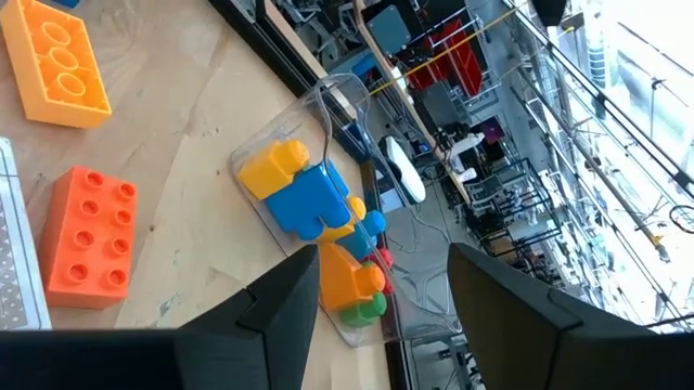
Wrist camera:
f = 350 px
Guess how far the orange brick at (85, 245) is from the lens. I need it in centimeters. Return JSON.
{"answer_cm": 15.9}
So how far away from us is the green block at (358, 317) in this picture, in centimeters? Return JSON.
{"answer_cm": 34.3}
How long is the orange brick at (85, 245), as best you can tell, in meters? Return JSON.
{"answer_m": 0.065}
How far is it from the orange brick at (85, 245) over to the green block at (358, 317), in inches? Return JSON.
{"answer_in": 9.7}
